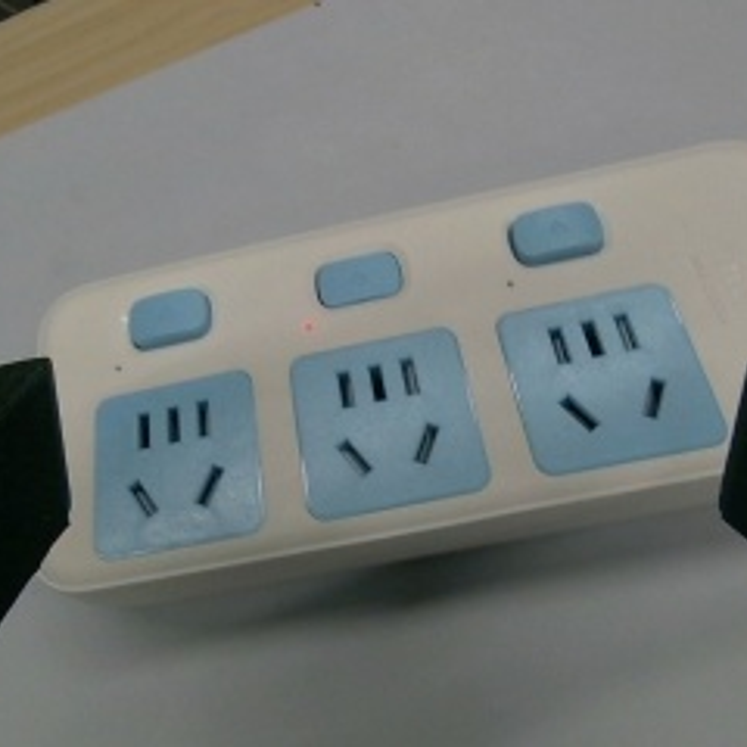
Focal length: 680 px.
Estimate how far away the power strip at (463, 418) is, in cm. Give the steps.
Real span ≈ 7.0 cm
Edges: (420, 212), (489, 541)
Span in pixels = √((489 − 420)² + (541 − 212)²) = 336 px
Depth = focal length × real span ÷ span in pixels = 680 × 7.0 ÷ 336 = 14.2 cm
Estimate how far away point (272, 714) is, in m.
0.138
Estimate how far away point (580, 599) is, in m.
0.137
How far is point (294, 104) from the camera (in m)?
0.209
